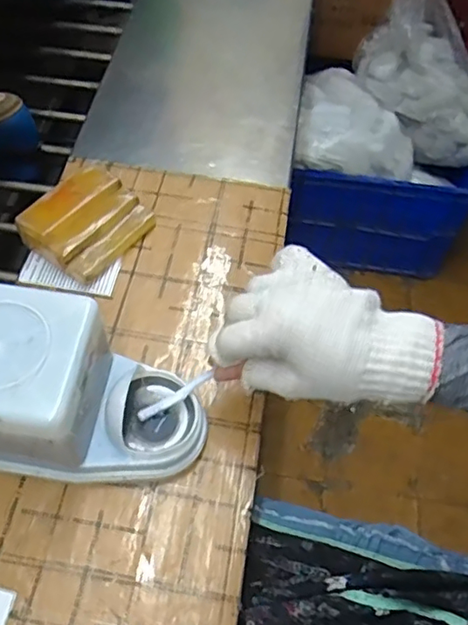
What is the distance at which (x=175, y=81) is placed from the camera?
71.0cm

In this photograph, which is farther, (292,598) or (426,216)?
(426,216)

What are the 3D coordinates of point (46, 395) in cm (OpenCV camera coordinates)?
(-11.3, 5.0, 33.0)

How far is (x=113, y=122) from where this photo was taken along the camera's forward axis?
2.124 feet

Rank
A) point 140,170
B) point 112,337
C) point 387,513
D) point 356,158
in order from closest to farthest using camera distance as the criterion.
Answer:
point 112,337 < point 140,170 < point 387,513 < point 356,158

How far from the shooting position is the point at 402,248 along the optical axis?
151.4cm

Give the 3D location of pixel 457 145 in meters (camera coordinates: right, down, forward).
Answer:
(0.524, -0.390, 1.396)

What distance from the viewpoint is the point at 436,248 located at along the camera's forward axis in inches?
59.33

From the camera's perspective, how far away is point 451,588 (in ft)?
1.34

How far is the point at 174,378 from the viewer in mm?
422

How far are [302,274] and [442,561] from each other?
0.27 meters

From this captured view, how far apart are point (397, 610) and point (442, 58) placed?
120.7 cm

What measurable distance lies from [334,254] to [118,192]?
3.571 ft

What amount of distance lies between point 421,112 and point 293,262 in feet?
3.59

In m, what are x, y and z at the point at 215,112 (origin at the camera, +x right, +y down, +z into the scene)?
(-0.024, -0.234, 0.682)

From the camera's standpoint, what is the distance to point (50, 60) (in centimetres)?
80.0

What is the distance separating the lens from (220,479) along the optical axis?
41.2 centimetres

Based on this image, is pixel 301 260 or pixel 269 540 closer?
pixel 301 260

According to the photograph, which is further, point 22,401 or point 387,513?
point 387,513

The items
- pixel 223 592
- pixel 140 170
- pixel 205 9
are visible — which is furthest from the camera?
pixel 205 9

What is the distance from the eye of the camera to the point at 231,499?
1.324 ft

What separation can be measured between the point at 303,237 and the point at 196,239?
0.99m

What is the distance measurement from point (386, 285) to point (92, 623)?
1395mm
